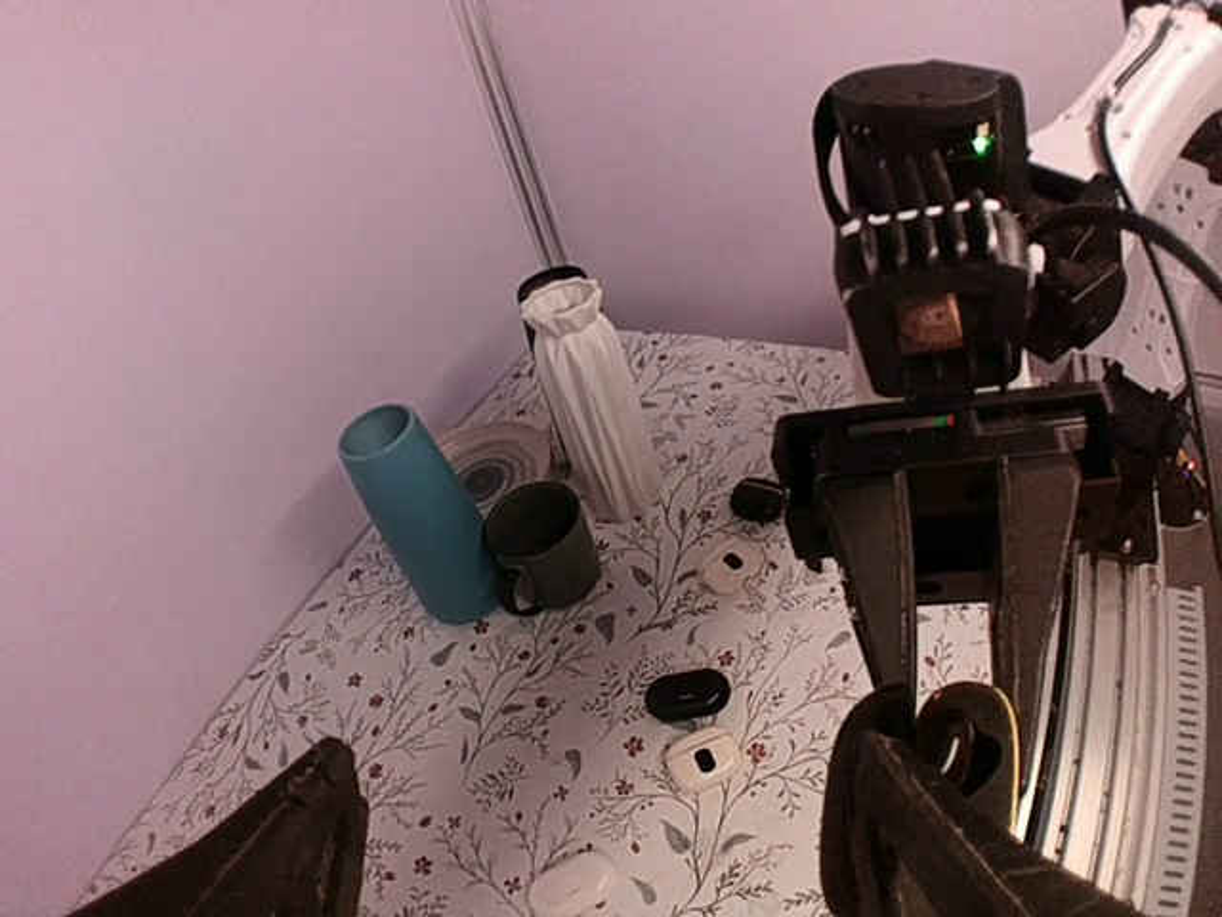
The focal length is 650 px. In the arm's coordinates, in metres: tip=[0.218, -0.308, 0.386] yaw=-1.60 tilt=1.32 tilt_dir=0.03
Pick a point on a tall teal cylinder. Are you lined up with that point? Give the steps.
Tall teal cylinder: at (417, 512)
Where the gripper would land if lowered vertically: below the picture
Gap right in the picture: about -0.213 m
Gap up in the picture: about 0.323 m
Picture right, in the arm's axes = (cos(yaw), sin(yaw)) = (cos(-1.60), sin(-1.60)) = (-0.029, -1.000)
Picture up, in the arm's axes = (-sin(yaw), cos(yaw)) = (1.000, -0.029)
Move = gap right * picture right + gap up * picture up = -0.213 * (-0.029, -1.000) + 0.323 * (1.000, -0.029) = (0.329, 0.204) m
Target = tip + move = (0.218, -0.308) + (0.329, 0.204) = (0.547, -0.104) m
Length of the move = sqrt(0.329^2 + 0.204^2) = 0.387 m
Lined up (within 0.02 m)? 0.387 >= 0.02, so no
